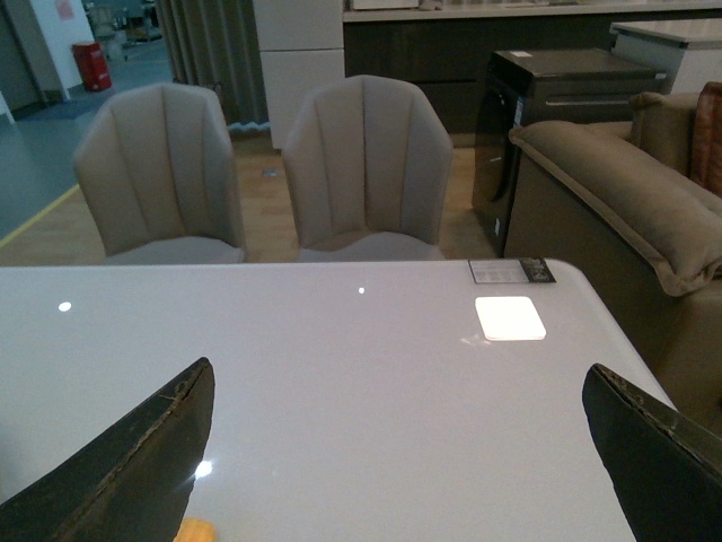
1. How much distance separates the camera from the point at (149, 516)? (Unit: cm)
The point at (149, 516) sits about 8 cm away.
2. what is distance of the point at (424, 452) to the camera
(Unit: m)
About 0.50 m from the camera.
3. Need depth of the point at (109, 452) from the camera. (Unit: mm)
I'd say 70 mm.
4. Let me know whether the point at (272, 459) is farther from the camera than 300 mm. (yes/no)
Yes.
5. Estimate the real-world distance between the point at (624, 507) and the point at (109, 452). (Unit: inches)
roughly 4 in
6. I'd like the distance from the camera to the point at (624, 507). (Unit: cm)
It's about 9 cm away.
